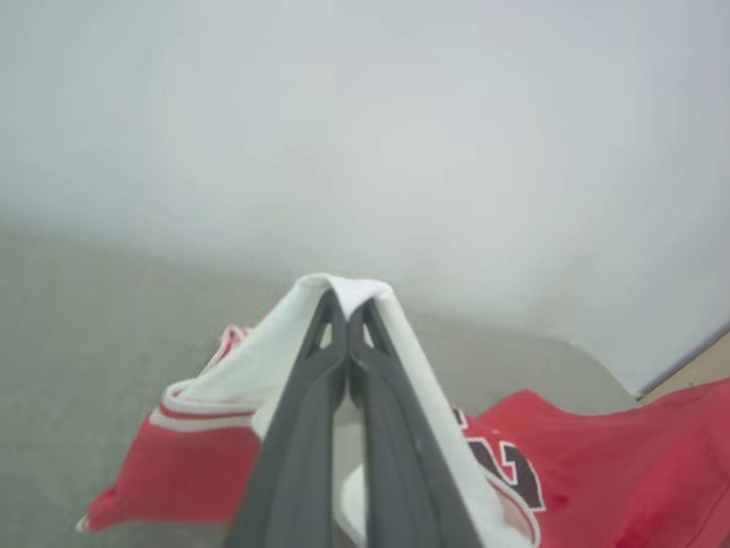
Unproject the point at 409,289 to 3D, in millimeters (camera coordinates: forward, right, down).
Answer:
(638, 76, 27)

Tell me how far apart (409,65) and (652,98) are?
1.318 ft

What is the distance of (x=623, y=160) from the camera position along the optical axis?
62.6cm

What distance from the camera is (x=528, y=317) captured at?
31.18 inches

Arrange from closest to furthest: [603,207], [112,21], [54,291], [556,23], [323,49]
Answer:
[54,291]
[112,21]
[323,49]
[556,23]
[603,207]

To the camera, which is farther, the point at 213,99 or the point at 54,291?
the point at 213,99

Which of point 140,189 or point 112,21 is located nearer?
point 112,21

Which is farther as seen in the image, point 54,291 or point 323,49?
point 323,49

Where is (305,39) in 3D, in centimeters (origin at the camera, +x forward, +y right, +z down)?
(38.6, -6.3, -24.7)

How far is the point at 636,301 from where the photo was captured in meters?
0.888

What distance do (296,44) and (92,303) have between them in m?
0.326

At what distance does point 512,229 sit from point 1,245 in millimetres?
658

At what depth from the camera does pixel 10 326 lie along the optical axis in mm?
225

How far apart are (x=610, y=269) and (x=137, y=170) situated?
862 millimetres

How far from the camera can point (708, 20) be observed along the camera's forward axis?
52.6cm

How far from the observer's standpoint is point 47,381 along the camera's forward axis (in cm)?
20.8

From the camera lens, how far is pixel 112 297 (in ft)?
0.968

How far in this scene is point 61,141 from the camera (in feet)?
1.172

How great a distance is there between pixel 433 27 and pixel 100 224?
0.451 m

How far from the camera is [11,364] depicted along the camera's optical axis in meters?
0.205

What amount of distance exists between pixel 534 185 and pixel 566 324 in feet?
1.318

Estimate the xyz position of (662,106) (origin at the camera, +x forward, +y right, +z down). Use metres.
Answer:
(0.588, 0.454, -0.255)

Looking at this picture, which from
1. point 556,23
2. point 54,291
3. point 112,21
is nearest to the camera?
point 54,291
